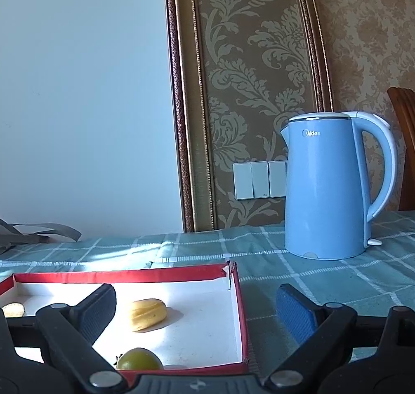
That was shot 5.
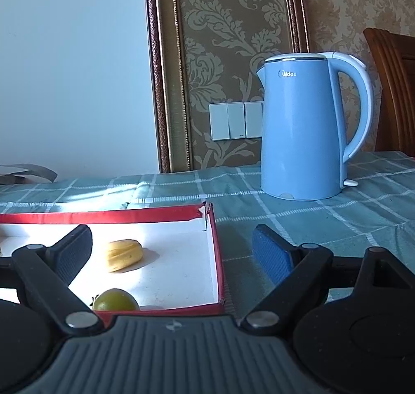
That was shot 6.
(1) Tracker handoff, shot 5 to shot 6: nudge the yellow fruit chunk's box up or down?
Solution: up
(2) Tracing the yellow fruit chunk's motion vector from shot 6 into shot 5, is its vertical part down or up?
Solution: down
